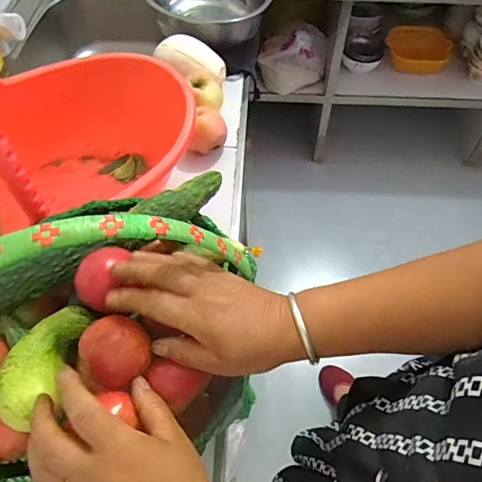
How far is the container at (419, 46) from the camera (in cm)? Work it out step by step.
Edges: (386, 44), (453, 44)
Real span ≈ 24.0 cm
Span in pixels = 453 - 386 = 67 px
Focal length ≈ 430 px
Distance = focal length · real span / span in pixels = 430 · 24.0 / 67 = 154.0 cm
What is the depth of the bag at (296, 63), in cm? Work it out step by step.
Edges: (293, 22), (293, 93)
Real span ≈ 24.5 cm
Span in pixels = 93 - 22 = 71 px
Distance = focal length · real span / span in pixels = 430 · 24.5 / 71 = 148.4 cm
